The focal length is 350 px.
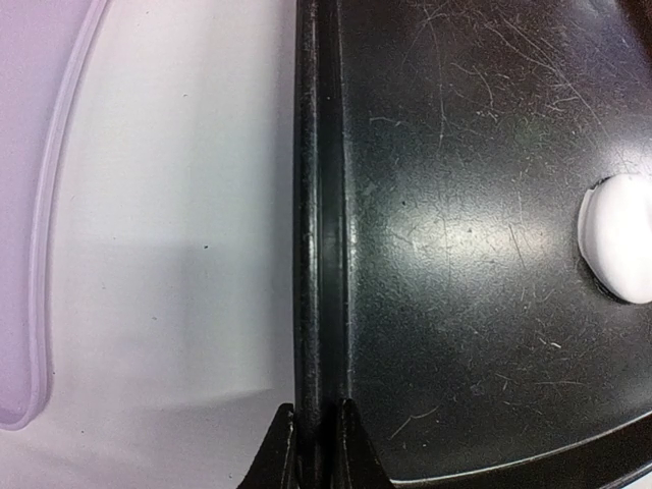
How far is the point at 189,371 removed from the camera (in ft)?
0.36

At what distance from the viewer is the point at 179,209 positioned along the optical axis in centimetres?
11.4

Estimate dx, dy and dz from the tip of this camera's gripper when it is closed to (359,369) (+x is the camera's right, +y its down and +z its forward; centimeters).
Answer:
(1.4, -1.1, 1.2)

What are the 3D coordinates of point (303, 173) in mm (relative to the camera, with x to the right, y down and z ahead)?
(-3, -17, 89)

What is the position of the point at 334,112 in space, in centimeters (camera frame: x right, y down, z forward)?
(0.6, -4.2, 11.1)

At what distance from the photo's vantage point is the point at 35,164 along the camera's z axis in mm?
115

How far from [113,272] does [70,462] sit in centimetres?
9.6

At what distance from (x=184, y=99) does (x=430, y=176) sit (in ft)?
0.31

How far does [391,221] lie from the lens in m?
0.11

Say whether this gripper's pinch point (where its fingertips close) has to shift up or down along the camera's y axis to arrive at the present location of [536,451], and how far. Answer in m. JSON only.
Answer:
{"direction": "down", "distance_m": 0.034}

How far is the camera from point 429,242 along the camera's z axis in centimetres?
10.9

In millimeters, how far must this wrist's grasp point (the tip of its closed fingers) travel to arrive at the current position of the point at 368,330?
32

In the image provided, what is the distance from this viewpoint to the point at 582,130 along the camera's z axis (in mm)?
113

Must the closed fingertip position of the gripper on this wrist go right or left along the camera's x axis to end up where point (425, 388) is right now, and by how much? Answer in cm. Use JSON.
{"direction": "right", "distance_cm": 3.7}

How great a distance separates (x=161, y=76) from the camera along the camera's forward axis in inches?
4.67

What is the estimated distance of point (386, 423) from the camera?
0.10 m

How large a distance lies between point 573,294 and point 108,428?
0.625 feet

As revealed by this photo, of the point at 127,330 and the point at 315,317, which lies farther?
the point at 127,330

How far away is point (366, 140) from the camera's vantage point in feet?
0.37

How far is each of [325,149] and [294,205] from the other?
0.083 ft

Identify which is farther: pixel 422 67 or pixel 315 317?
pixel 422 67

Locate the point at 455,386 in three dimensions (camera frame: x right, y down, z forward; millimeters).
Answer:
(48, 51, 105)

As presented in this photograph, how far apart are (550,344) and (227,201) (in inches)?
5.10

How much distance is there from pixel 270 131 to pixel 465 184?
69 millimetres
